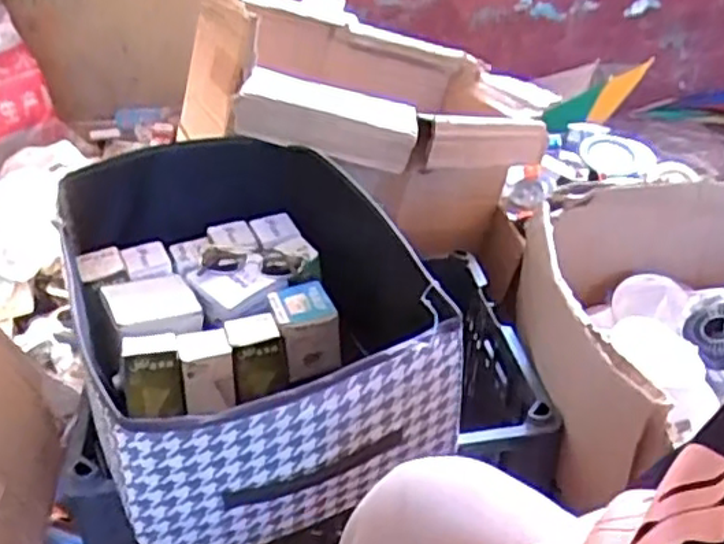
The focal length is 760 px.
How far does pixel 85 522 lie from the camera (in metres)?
0.754

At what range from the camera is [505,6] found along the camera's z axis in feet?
6.912

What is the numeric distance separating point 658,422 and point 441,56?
2.770 ft

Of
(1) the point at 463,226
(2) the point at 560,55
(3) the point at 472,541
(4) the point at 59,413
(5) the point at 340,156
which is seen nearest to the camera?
(3) the point at 472,541

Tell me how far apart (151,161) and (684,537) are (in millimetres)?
818

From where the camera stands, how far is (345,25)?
128.8cm

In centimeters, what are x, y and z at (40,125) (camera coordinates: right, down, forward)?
(-78.8, -35.9, 186.2)

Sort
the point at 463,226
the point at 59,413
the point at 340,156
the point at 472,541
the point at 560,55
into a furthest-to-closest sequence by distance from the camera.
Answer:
the point at 560,55 > the point at 463,226 > the point at 340,156 > the point at 59,413 > the point at 472,541

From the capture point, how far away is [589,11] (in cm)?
200.5

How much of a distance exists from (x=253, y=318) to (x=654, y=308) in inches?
20.00

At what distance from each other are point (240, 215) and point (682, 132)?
143.9 cm

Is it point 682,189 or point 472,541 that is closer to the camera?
point 472,541

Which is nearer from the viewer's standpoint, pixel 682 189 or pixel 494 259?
pixel 682 189

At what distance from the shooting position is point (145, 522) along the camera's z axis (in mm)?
601

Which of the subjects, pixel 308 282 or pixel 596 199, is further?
pixel 596 199

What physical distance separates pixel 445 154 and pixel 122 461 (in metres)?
0.605

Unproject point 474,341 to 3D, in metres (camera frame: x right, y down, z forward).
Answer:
(0.152, 0.095, 1.036)

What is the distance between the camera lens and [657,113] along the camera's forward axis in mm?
2088

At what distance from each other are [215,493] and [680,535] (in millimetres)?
411

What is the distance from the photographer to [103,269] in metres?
0.889

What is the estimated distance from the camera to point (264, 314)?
0.831m

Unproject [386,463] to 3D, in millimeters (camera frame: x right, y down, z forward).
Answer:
(22, 168, 672)

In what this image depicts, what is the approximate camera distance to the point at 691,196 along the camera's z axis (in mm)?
1005
